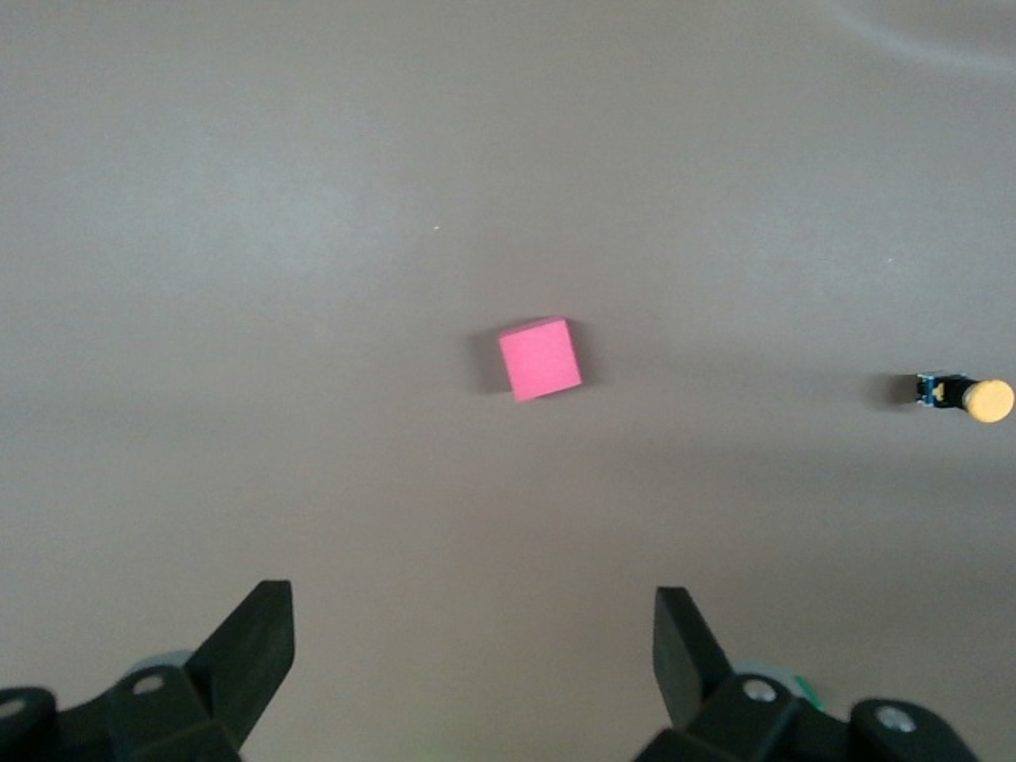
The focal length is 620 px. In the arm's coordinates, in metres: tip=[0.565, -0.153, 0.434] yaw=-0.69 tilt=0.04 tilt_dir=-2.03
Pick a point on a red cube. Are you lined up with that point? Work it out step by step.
Red cube: pixel (540, 357)
Where the gripper would land: (498, 393)
Offset right in the image ~ 0.038 m
Offset up in the image ~ 0.039 m
Image right, in the arm's axes = (cos(yaw), sin(yaw)) = (cos(-0.69), sin(-0.69)) = (0.771, -0.637)
Image up, in the arm's axes = (-sin(yaw), cos(yaw)) = (0.637, 0.771)
Move = offset right * image right + offset up * image up = 0.038 * (0.771, -0.637) + 0.039 * (0.637, 0.771) = (0.054, 0.006) m
Goal = tip + move = (0.565, -0.153) + (0.054, 0.006) = (0.619, -0.147) m
Length of the move = sqrt(0.054**2 + 0.006**2) = 0.054 m
Lined up (within 0.02 m)? 0.054 >= 0.02, so no
